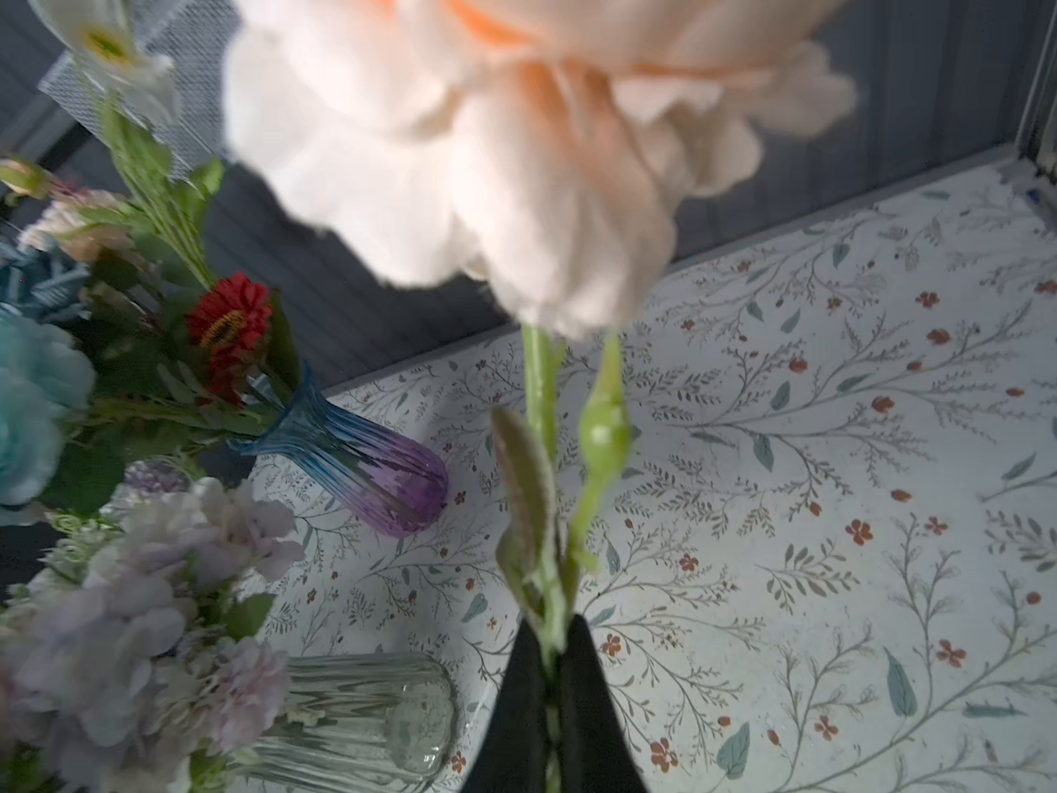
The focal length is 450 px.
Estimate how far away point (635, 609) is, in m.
0.376
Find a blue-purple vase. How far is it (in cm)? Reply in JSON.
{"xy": [363, 463], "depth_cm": 46.4}
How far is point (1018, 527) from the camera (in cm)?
29.0
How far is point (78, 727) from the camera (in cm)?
19.9
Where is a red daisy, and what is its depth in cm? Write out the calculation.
Location: (228, 323)
Edge pixels: (204, 378), (251, 282)
Apparent span = sqrt((251 - 204)**2 + (378 - 282)**2) = 107 px
Actual span ~ 7.9 cm
Depth = focal length * actual span / apparent span = 450 * 7.9 / 107 = 33.2 cm
